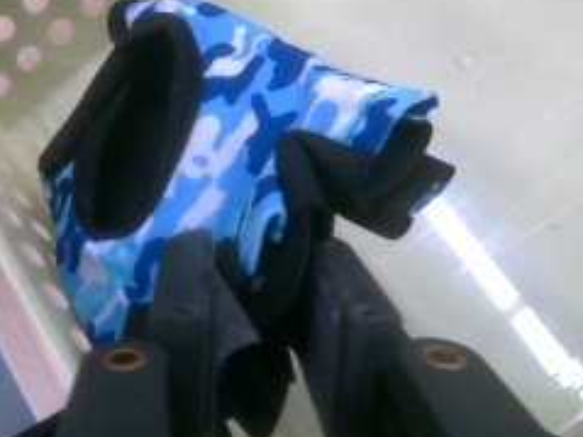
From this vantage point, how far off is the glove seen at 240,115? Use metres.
It's 0.098 m away.
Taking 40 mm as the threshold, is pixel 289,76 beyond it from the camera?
yes
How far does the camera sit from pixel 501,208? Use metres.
It's about 0.164 m away.
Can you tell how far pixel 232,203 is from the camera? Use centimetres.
9.6 cm.
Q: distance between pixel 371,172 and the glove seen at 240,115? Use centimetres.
Roughly 2.9 cm.
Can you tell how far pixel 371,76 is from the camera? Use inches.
Maybe 7.2 in.
